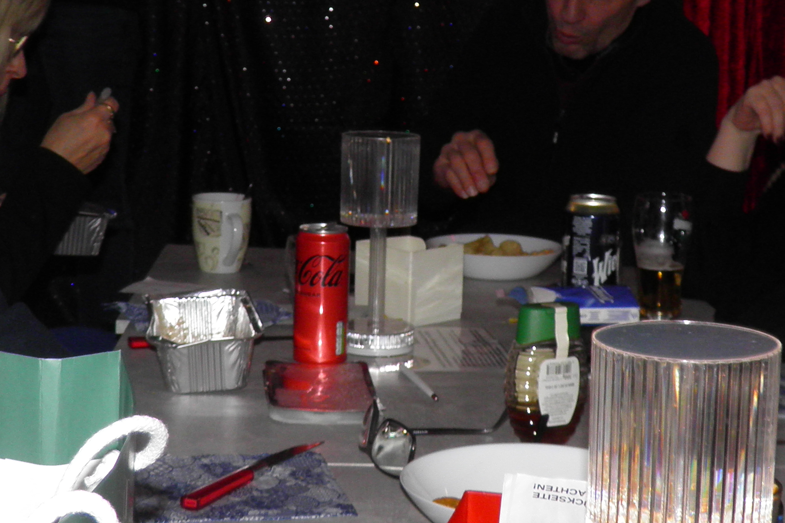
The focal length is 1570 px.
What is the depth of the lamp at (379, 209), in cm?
177.5
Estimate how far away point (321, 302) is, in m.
1.689
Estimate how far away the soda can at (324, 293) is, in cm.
171.8
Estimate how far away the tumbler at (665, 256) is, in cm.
198.9
